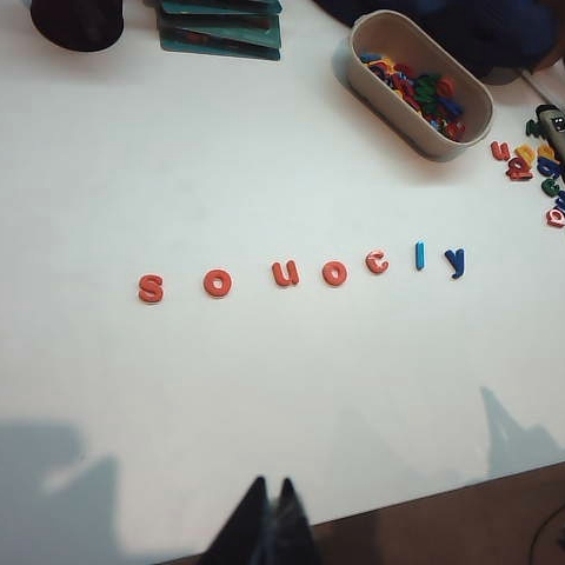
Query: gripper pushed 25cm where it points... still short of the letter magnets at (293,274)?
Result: yes
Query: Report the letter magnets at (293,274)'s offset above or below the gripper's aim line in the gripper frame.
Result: down: 16.0cm
